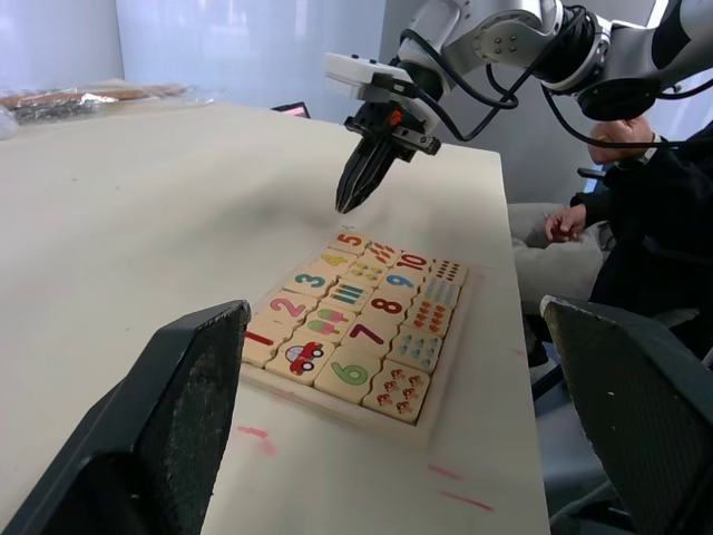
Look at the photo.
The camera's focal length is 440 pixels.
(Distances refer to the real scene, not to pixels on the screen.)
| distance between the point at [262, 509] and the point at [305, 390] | 6.5 cm |
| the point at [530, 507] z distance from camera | 18.8 cm |
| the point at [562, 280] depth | 99.8 cm |
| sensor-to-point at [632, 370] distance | 7.2 cm |
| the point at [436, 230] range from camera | 44.1 cm |
